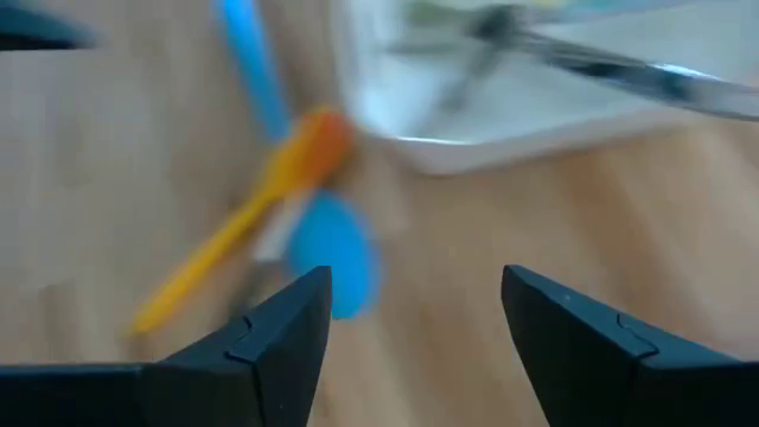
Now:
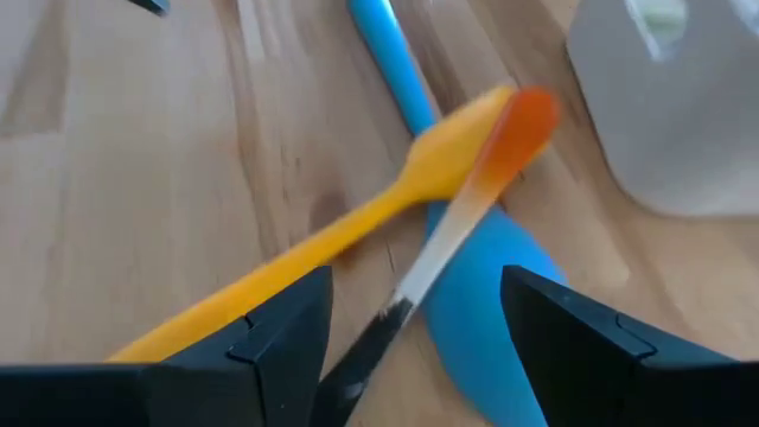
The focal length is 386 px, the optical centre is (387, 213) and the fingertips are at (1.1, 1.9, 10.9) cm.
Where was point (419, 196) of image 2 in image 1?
[272, 196]
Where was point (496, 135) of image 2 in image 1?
[310, 151]
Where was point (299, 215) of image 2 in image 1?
[214, 209]
